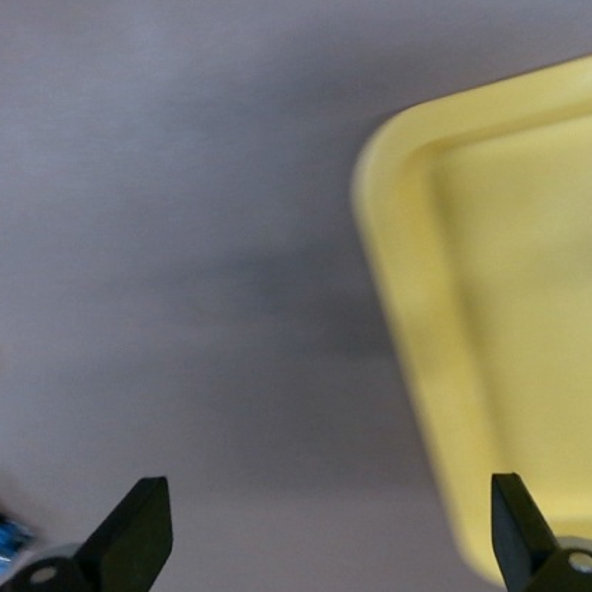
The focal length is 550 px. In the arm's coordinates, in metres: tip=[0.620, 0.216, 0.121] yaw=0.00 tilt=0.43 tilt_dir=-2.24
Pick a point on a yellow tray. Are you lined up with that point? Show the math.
Yellow tray: pixel (587, 227)
Where the gripper would land: (399, 325)
Gap right in the image ≈ 0.076 m
Gap up in the image ≈ 0.045 m
Image right, in the arm's axes = (cos(yaw), sin(yaw)) = (cos(0.00), sin(0.00)) = (1.000, 0.000)
Image up, in the arm's axes = (-sin(yaw), cos(yaw)) = (0.000, 1.000)
Move = gap right · image right + gap up · image up = 0.076 · (1.000, 0.000) + 0.045 · (0.000, 1.000) = (0.076, 0.045) m
Goal = tip + move = (0.620, 0.216) + (0.076, 0.045) = (0.696, 0.261) m
Length of the move = √(0.076² + 0.045²) = 0.088 m
Lined up (within 0.02 m)? 0.088 ≥ 0.02, so no
